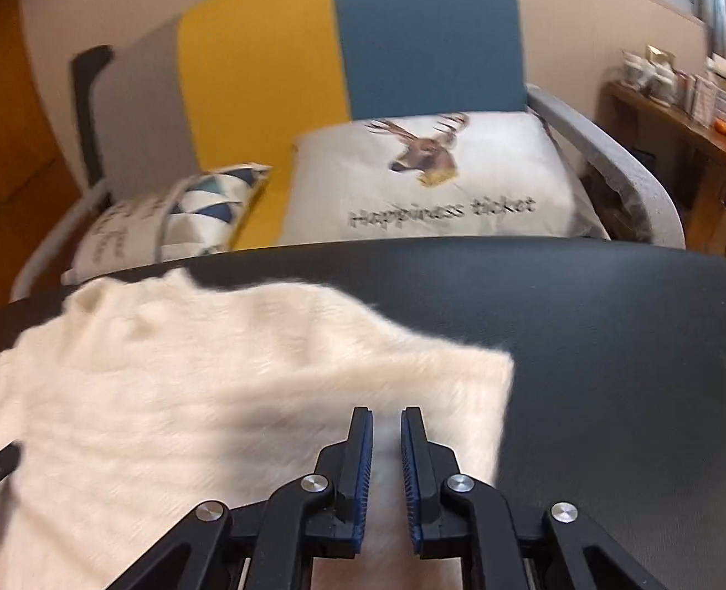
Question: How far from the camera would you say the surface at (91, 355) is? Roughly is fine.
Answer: 20 centimeters

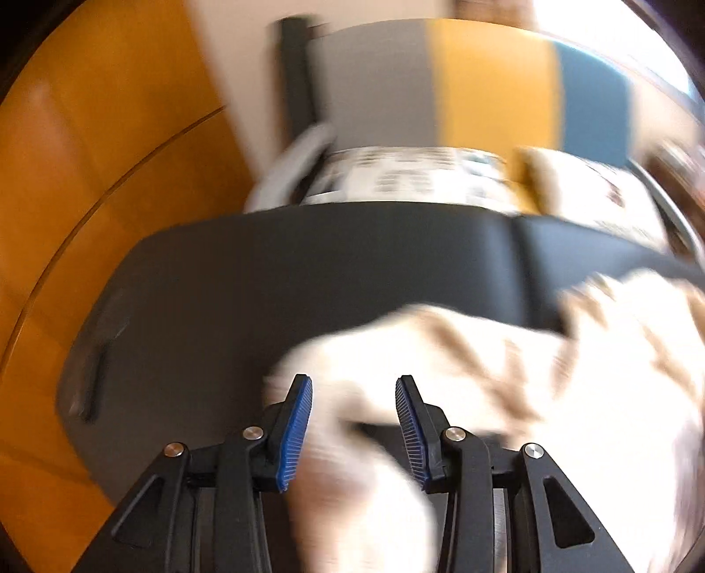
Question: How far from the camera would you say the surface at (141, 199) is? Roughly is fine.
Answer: 63 centimeters

